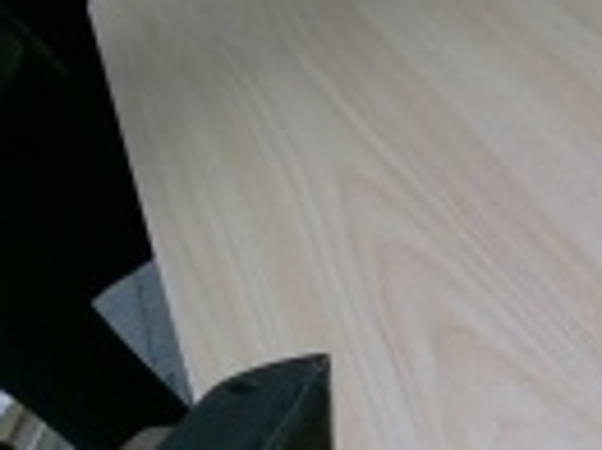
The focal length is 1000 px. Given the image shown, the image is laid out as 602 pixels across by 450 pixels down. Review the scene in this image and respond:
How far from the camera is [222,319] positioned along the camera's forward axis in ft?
0.985

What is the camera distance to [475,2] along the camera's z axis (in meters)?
0.314

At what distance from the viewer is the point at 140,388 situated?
0.578 metres

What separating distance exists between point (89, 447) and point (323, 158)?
329 mm

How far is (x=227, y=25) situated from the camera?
1.457 feet

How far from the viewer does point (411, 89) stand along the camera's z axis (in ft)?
1.013

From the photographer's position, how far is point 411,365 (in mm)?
229

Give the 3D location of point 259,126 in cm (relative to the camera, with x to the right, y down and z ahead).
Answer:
(-1.2, -3.3, 36.3)

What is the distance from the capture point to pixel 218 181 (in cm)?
35.8

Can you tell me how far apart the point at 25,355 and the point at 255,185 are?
255 millimetres

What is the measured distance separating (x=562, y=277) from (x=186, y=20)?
0.308 metres

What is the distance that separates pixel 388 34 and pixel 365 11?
26 millimetres

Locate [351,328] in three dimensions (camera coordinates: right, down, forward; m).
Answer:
(0.013, 0.026, 0.254)

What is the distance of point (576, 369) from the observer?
0.192m

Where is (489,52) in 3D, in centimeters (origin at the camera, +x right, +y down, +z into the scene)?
(5.4, -5.0, 29.0)

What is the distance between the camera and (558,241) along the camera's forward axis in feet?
0.723
